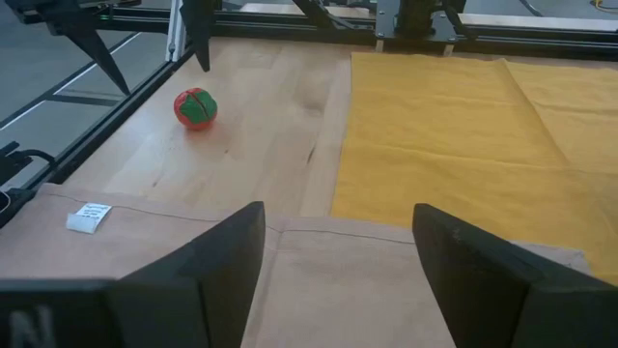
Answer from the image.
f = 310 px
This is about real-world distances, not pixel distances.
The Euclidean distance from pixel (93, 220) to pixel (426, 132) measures 331 millimeters.
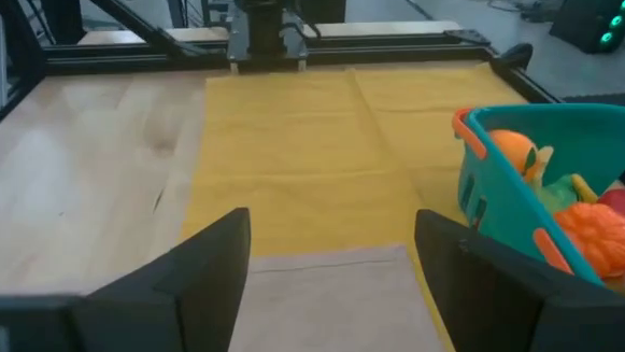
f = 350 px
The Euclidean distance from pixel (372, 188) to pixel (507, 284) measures 287 millimeters.
